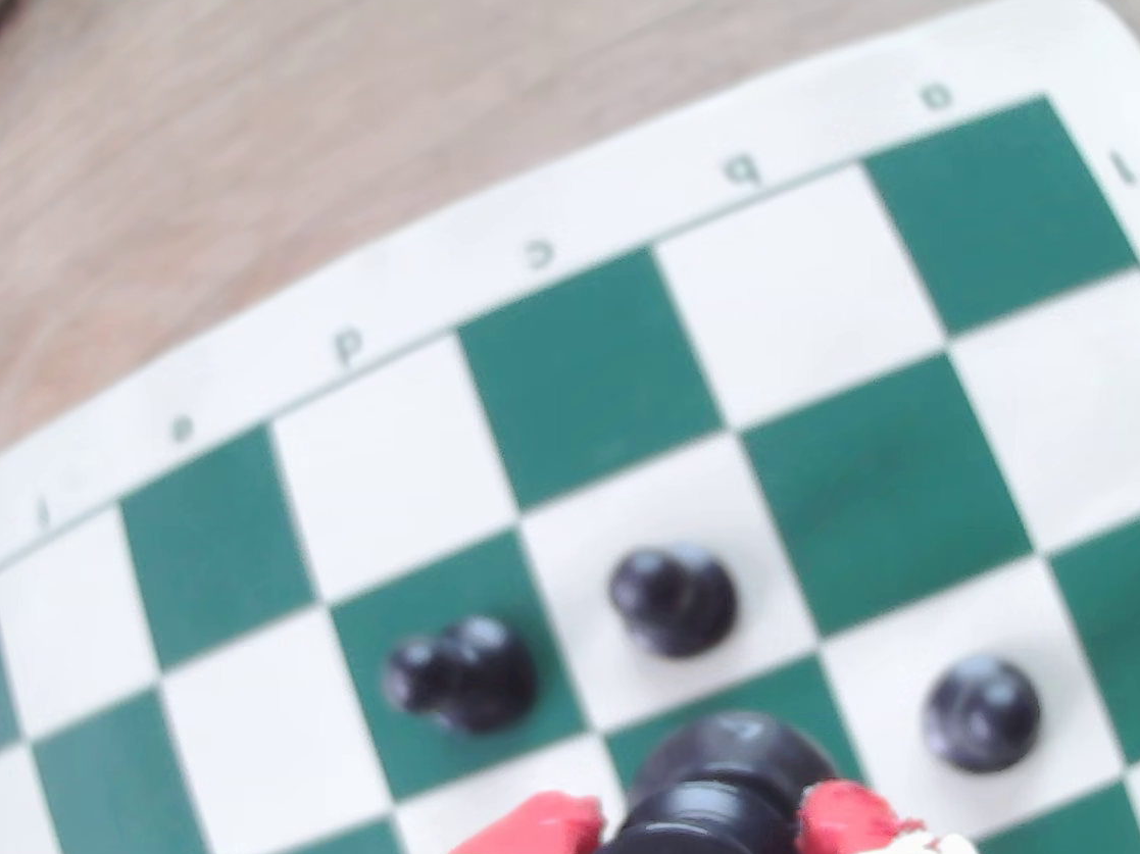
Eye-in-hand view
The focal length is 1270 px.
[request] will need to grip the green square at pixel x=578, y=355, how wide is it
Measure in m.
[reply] 0.035 metres.
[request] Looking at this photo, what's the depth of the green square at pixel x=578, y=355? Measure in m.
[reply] 0.207 metres.
